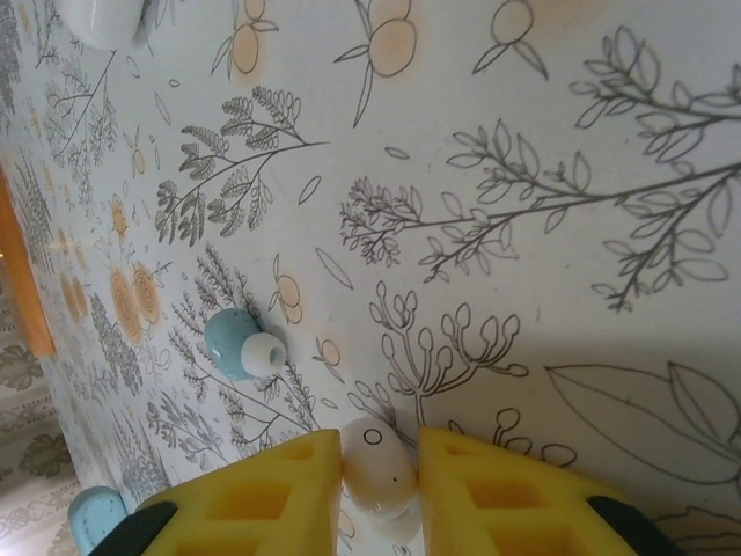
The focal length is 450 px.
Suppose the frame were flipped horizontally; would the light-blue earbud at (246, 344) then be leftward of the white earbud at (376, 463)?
no
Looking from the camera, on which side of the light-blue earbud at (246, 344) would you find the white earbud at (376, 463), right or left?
right
